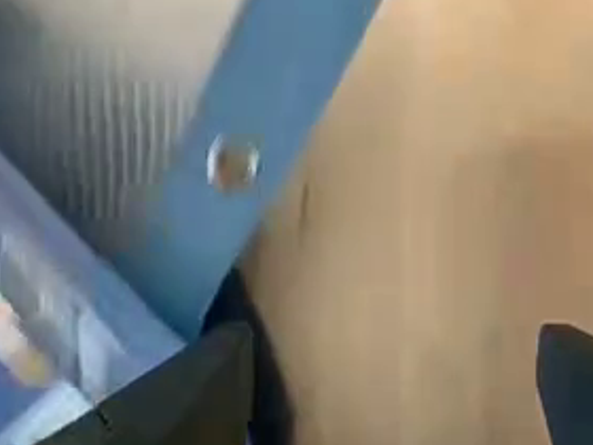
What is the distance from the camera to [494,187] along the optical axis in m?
0.183

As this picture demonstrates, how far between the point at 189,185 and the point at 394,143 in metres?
0.064

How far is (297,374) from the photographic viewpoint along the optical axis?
0.175m

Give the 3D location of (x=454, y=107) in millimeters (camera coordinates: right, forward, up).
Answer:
(45, 193, 33)

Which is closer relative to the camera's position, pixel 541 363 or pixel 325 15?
pixel 541 363

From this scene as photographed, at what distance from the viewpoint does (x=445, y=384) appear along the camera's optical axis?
6.57 inches

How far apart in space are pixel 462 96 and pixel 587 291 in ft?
0.212

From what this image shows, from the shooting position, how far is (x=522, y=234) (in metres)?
0.177

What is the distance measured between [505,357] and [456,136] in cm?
6.2

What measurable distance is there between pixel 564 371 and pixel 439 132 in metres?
0.109

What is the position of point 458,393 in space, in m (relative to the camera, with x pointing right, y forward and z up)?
(0.040, 0.166, -0.042)

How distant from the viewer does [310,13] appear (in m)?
0.150

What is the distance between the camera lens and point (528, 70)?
0.634ft

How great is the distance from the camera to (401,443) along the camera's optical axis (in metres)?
0.164

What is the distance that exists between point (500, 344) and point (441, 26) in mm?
96

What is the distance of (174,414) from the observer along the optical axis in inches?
2.82

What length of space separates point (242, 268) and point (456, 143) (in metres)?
0.068

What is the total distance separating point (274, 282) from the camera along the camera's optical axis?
0.606 feet

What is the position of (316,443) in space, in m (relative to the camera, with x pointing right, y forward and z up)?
(0.005, 0.168, -0.054)
